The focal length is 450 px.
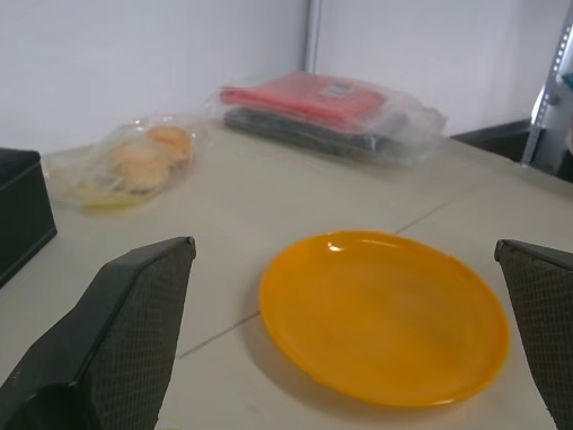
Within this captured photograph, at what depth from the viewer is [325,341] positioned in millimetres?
320

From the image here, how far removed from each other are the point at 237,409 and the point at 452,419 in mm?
134

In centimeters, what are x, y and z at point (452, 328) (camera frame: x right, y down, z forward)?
(12.9, 8.9, 34.1)

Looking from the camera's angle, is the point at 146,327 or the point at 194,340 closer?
the point at 146,327

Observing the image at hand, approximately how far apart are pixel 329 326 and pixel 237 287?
87 millimetres

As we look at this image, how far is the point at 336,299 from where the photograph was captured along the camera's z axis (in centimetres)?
36.4

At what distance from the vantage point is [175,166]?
1.813ft

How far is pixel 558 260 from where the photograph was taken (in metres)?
0.079

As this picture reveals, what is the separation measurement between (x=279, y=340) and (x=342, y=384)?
5.1 cm

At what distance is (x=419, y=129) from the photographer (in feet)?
2.162

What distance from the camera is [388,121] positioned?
0.659 metres

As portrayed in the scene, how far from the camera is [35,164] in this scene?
393 millimetres

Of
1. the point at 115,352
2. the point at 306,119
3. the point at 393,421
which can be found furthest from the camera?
the point at 306,119

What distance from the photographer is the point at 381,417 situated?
0.895ft

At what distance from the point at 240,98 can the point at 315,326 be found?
45.3cm

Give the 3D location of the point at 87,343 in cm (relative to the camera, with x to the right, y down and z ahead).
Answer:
(-2.7, 1.8, 6.2)

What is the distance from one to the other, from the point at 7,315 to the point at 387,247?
0.318 metres

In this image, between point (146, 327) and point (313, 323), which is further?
point (313, 323)

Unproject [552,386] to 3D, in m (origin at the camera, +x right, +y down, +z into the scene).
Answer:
(0.048, 0.031, 0.078)

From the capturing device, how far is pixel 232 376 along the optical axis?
29.4 centimetres

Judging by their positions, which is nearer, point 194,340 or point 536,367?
point 536,367

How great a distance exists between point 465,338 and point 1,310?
350 millimetres

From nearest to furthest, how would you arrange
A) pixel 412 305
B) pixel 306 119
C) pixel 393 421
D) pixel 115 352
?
pixel 115 352 → pixel 393 421 → pixel 412 305 → pixel 306 119
